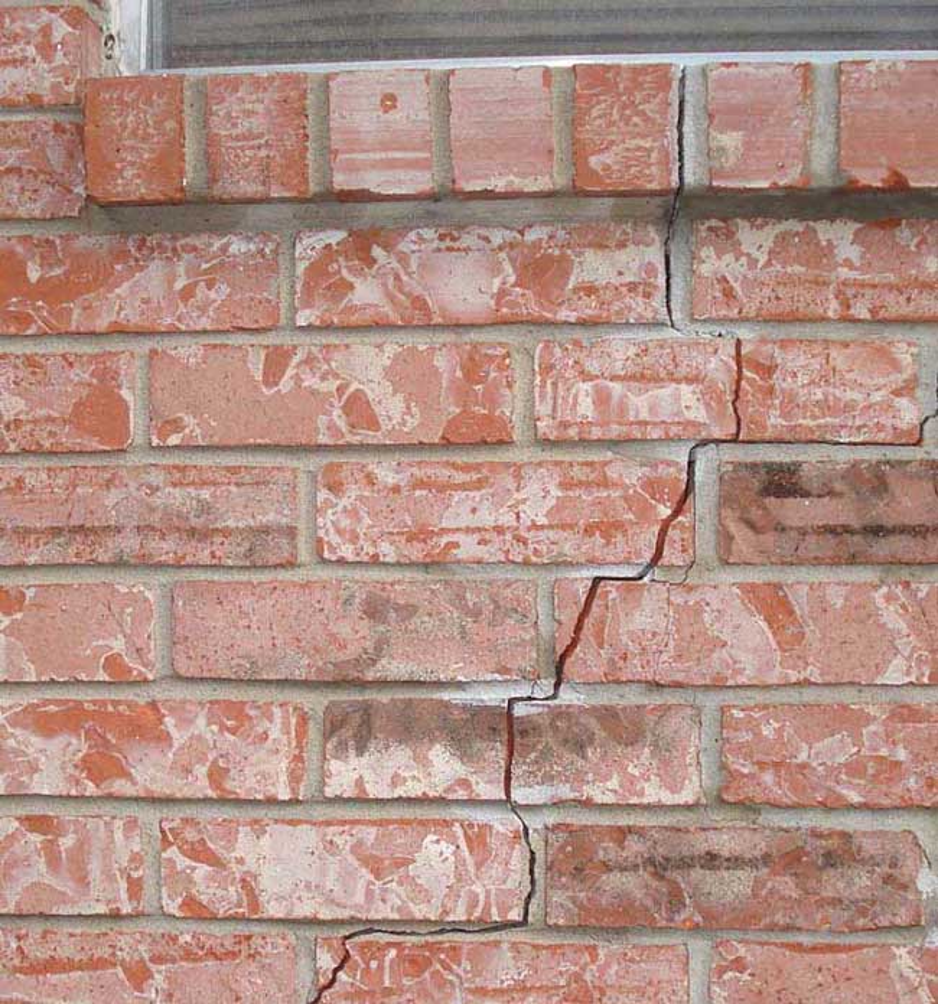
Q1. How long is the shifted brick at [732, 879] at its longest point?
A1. 195 millimetres

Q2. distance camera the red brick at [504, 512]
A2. 865 millimetres

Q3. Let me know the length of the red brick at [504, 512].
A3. 197 millimetres

